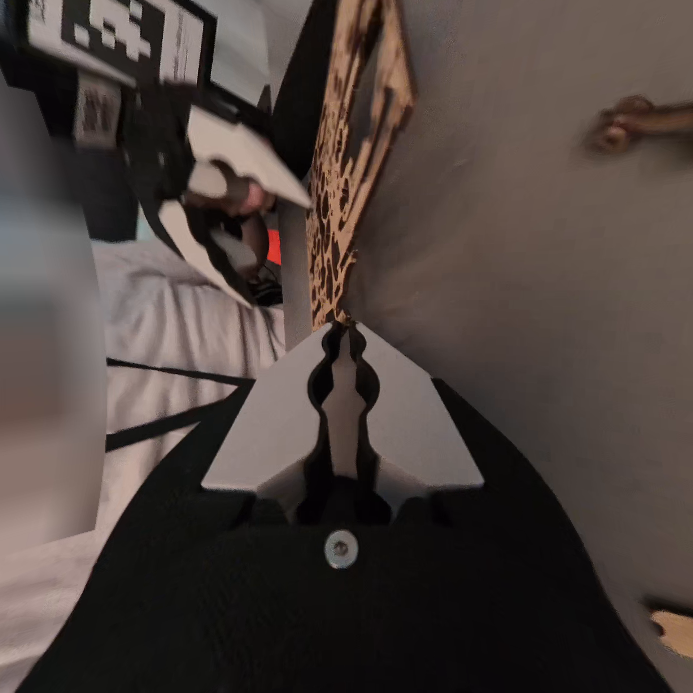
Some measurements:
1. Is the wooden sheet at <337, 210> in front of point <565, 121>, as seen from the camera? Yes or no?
No.
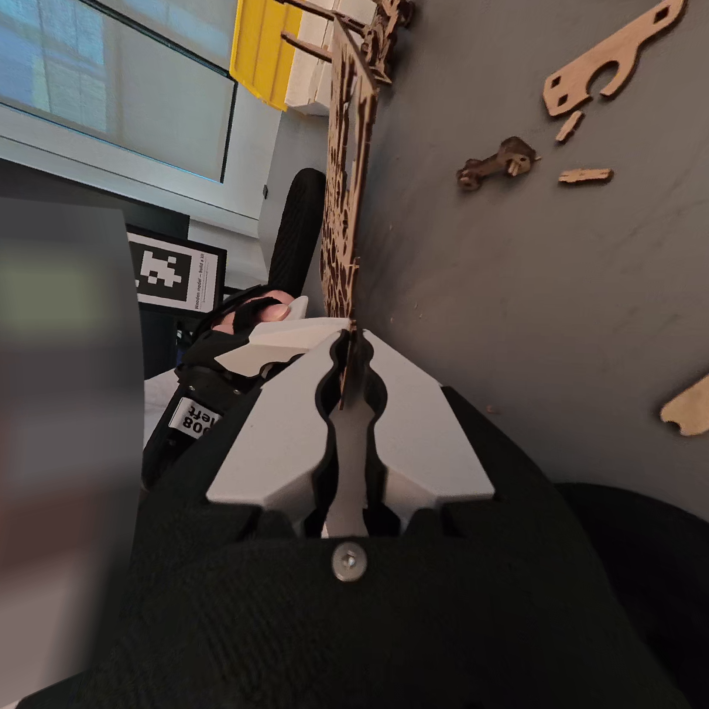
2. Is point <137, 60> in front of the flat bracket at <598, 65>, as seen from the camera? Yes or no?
No.
